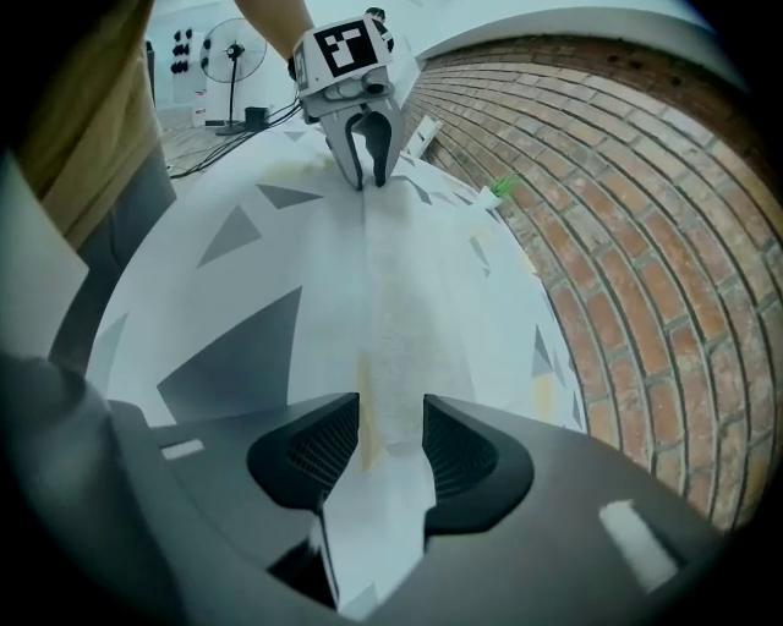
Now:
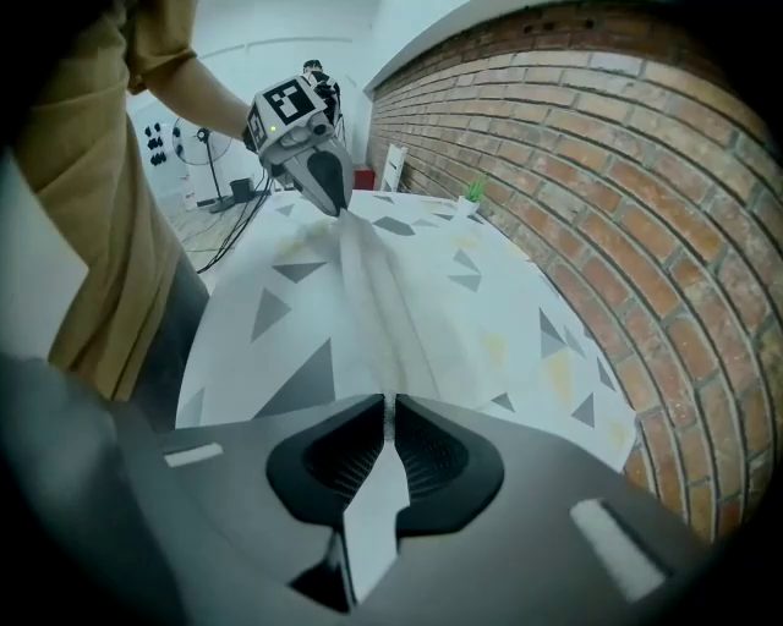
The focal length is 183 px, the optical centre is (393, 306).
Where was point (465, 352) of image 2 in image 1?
[461, 349]
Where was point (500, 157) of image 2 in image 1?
[539, 163]
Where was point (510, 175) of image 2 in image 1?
[543, 184]
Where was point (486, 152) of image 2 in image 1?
[525, 153]
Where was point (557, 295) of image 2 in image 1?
[552, 317]
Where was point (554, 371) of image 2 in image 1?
[538, 393]
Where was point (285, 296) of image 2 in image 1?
[259, 220]
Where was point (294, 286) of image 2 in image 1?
[273, 212]
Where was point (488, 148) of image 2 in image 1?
[529, 150]
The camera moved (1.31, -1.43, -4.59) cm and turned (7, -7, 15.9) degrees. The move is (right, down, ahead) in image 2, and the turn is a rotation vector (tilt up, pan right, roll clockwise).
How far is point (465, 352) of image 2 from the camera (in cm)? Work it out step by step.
In image 1: (461, 349)
Lens distortion: small
Without the rotation = (461, 349) rotated by (-7, 7, -15.9) degrees = (504, 351)
Shift in x = 504 − 465 = 39 px
Pixels from centre = 504 − 393 = 111 px
Depth = (focal length × move right − pixels from centre × move ahead) / shift = (183 × 1.31 − 111 × (-4.59)) / 39 = (239.73 − (-509.49)) / 39 = 749.22 / 39 = 19.2 cm
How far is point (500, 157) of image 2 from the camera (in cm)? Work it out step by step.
In image 1: (539, 163)
Lens distortion: too large to triangulate
Depth by eye ≈ 38.3 cm
